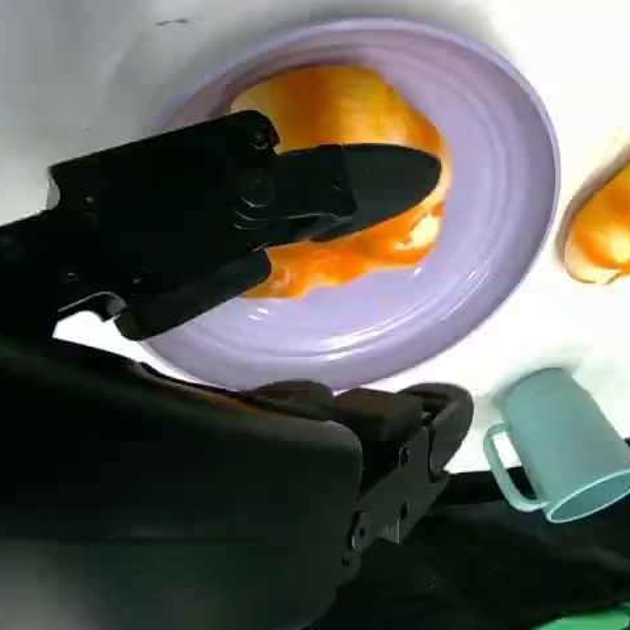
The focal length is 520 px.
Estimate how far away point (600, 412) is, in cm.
38.2
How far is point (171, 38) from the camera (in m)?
0.164
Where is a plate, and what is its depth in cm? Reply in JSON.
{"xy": [362, 331], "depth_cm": 28.5}
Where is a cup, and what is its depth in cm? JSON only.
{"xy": [580, 469], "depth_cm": 34.6}
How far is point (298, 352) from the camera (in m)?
0.276
